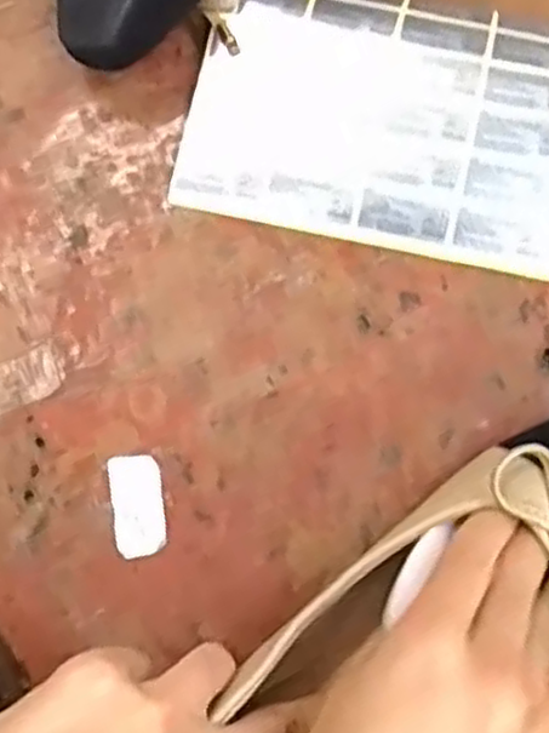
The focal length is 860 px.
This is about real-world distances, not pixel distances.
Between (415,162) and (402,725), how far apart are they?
0.747ft

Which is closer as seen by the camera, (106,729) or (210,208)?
(106,729)

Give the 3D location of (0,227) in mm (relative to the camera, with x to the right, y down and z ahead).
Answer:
(-123, -64, 392)

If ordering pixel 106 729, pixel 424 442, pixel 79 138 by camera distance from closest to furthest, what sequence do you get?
pixel 106 729 < pixel 424 442 < pixel 79 138

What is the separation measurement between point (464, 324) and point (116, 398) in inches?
5.95

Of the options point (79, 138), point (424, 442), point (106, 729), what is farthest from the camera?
point (79, 138)

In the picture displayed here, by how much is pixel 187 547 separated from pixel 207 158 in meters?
0.171

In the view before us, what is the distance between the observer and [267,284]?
0.374m

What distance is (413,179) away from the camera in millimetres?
368

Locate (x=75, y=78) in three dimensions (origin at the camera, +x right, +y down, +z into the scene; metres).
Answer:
(-0.093, -0.136, 0.400)

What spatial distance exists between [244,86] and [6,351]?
0.518ft

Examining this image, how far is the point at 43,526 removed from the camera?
35.7 cm

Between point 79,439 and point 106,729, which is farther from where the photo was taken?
point 79,439

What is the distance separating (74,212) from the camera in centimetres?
39.0

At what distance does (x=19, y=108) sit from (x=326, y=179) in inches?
5.89

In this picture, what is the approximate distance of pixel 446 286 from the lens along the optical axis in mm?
368

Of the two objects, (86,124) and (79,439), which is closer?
(79,439)

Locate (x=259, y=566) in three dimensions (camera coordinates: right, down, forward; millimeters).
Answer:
(-5, 80, 351)

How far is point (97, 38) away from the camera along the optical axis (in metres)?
0.367

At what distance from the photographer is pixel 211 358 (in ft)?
1.209

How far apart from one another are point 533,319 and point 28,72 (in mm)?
259

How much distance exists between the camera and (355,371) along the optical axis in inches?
14.27

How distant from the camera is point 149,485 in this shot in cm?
35.8
